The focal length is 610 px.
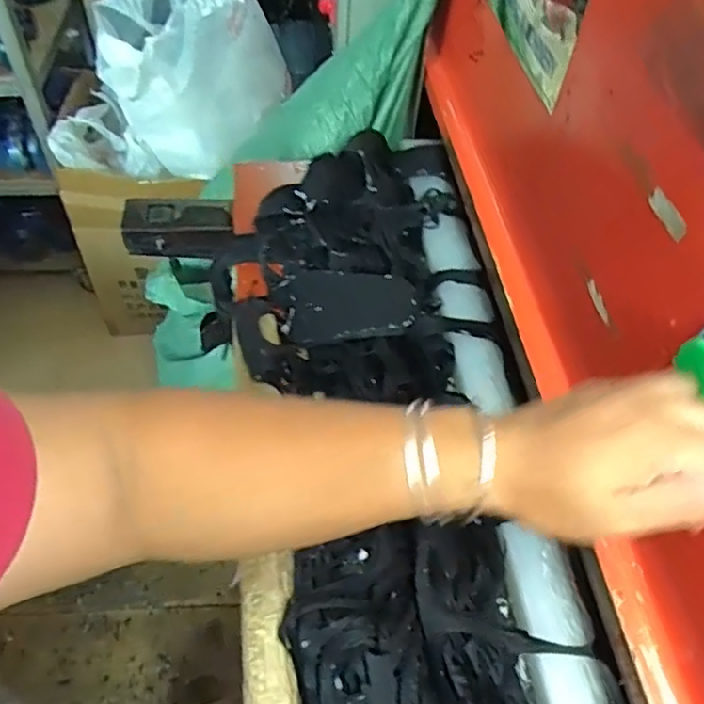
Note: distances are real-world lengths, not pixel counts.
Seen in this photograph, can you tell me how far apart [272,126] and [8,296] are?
1212 millimetres

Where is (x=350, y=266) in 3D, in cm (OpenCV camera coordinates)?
(-0.1, -9.3, 67.0)

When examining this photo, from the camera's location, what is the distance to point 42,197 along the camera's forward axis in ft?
5.025

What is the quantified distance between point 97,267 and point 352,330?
119.6 centimetres

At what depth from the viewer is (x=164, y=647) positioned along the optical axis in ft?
4.061

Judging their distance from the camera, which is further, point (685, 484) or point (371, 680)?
point (371, 680)

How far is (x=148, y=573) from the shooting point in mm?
1342

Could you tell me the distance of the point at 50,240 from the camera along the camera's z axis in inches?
65.70

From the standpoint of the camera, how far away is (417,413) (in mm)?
319

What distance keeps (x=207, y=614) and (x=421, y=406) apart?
114.6cm

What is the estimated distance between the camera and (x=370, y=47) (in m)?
0.794

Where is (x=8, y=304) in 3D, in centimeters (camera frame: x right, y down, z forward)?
(-100.1, -13.7, 181.1)

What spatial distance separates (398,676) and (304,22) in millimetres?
2729

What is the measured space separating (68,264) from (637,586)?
1722mm

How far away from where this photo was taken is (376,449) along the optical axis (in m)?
0.307

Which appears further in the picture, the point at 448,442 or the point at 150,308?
the point at 150,308

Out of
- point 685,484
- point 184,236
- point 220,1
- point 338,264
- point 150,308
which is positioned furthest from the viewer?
point 150,308

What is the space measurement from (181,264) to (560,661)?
85.1cm

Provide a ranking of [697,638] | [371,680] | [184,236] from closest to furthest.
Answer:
1. [697,638]
2. [371,680]
3. [184,236]

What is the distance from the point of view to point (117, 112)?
1.352m

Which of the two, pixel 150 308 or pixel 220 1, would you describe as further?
pixel 150 308

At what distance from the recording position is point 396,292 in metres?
0.636

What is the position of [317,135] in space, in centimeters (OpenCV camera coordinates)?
(-4.7, -29.7, 84.6)
